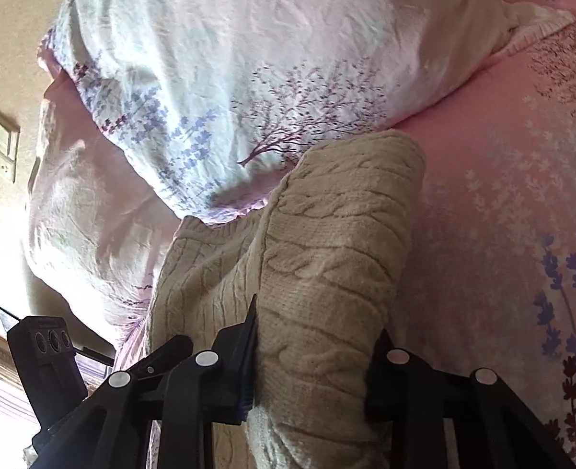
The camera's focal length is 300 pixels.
**Question:** Find the distance between the sweater at (341, 213) and the camera. Reply in plain English.
**Answer:** Estimated at 0.100m.

**Question:** What's the as-the-crow-flies distance from the spot at pixel (231, 210) to the sweater at (341, 213)? Reply in plain English.
**Answer:** Roughly 0.226m in a straight line.

**Question:** Compare the depth of the spot at pixel (116, 214) and the spot at pixel (327, 186); which is closer to the camera? Reply in plain English.
**Answer:** The spot at pixel (327, 186), I think.

**Question:** How far is the spot at pixel (545, 313) from where the picture was taken? Reply in plain English.
**Answer:** Depth: 0.087m.

**Question:** Is the spot at pixel (173, 24) farther from the camera than the spot at pixel (123, 59), or is it the other way around? Reply in plain English.
**Answer:** The more distant is the spot at pixel (123, 59).

**Question:** Check which of the spot at pixel (293, 210) and the spot at pixel (231, 210) is farther from the camera. Reply in plain English.
**Answer:** The spot at pixel (231, 210) is further.

**Question:** The spot at pixel (173, 24) is how far from the spot at pixel (293, 210)? Reply in plain English.
**Answer:** Best guess: 0.187m.

